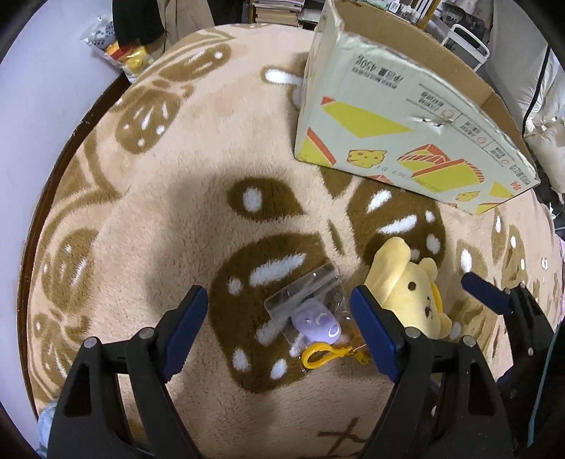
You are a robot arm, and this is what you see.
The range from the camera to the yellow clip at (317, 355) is 0.143 m.
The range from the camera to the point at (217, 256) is 0.150 m.
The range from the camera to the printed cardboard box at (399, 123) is 0.105 m.
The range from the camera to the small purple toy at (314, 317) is 0.140 m.
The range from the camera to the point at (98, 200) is 0.158 m.
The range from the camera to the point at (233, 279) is 0.147 m.
